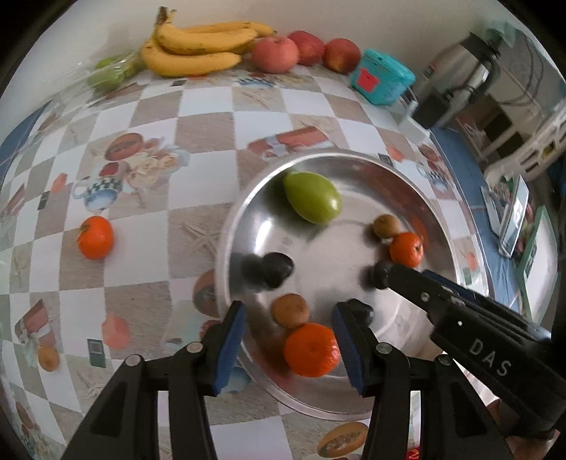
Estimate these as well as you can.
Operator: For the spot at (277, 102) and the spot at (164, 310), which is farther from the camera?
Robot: spot at (277, 102)
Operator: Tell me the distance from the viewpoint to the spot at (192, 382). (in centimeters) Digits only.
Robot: 5.6
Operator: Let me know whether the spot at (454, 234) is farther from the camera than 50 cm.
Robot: no
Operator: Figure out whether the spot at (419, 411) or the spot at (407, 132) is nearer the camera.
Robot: spot at (419, 411)
